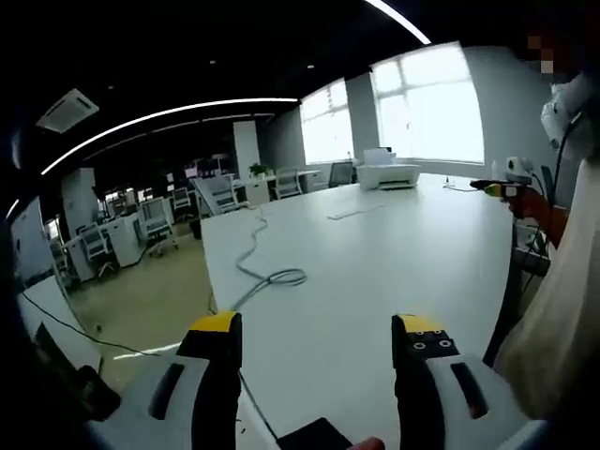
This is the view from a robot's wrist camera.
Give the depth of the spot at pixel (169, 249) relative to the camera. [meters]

2.74 metres

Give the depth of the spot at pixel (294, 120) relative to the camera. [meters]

4.72 metres

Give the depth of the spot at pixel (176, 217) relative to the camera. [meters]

4.36 metres

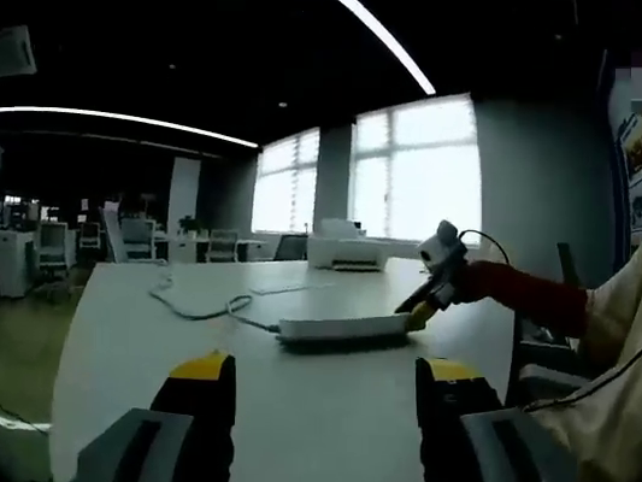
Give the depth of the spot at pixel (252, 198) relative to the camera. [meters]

4.95 metres

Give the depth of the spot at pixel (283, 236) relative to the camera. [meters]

3.16 metres

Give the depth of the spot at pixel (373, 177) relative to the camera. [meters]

3.16 metres

